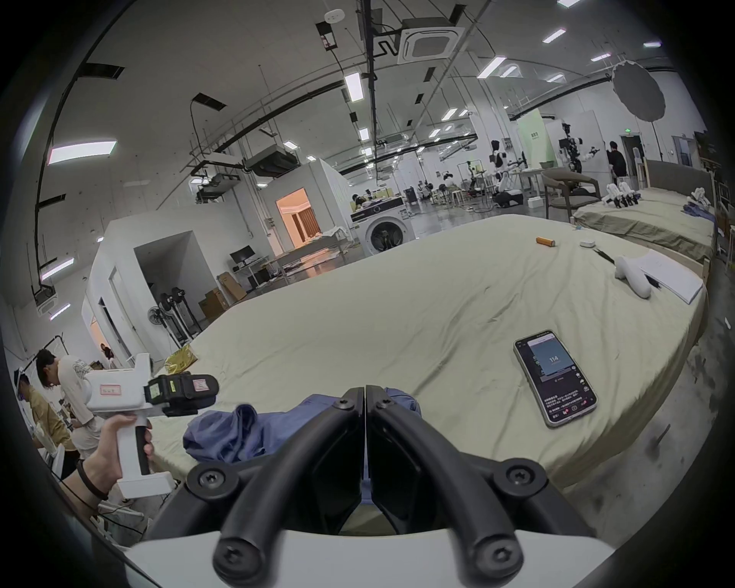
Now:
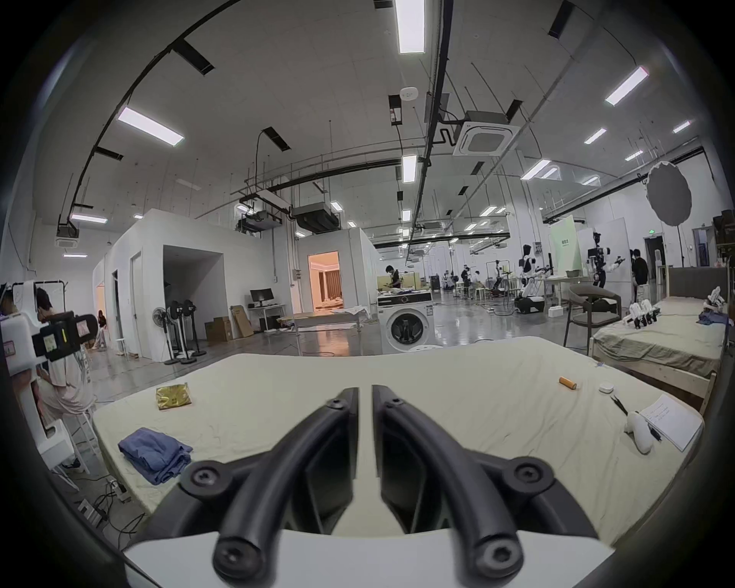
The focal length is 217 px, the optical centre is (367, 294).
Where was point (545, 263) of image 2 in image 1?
[517, 157]
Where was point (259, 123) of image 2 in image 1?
[187, 94]
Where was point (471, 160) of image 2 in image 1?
[419, 67]
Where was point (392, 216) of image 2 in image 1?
[351, 139]
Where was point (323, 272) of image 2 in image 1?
[296, 214]
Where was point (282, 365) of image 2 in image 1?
[272, 297]
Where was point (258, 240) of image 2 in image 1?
[222, 204]
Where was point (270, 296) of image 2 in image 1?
[251, 253]
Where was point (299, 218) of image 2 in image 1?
[255, 168]
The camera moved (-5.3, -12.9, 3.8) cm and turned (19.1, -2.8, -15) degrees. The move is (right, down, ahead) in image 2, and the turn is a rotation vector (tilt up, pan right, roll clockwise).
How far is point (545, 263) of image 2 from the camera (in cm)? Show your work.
Match in image 1: (517, 157)
Lens distortion: too large to triangulate
Estimated depth ≈ 562.1 cm
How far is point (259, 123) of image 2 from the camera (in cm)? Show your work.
Match in image 1: (187, 94)
Lens distortion: too large to triangulate
Estimated depth ≈ 391.9 cm
